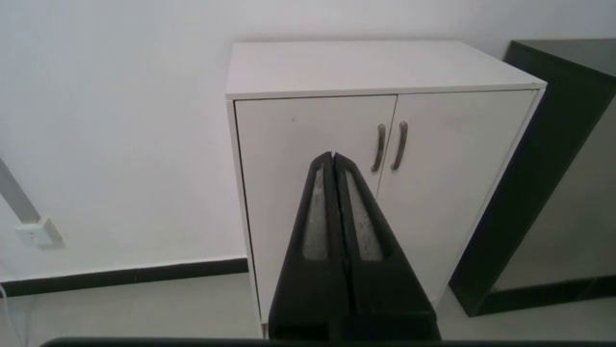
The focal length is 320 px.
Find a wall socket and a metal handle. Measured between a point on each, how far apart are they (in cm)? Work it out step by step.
Wall socket: at (39, 234), depth ≈ 81.8 cm
Metal handle: at (402, 123), depth ≈ 48.6 cm
Gap across the image ≈ 87.6 cm
Depth gap = 81.8 - 48.6 = 33.2 cm
Total distance = sqrt(gap across the image^2 + depth gap^2) = sqrt(87.6^2 + 33.2^2) = 93.7 cm
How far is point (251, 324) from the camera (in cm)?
92.6
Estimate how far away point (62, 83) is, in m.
0.626
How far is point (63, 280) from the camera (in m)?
0.947
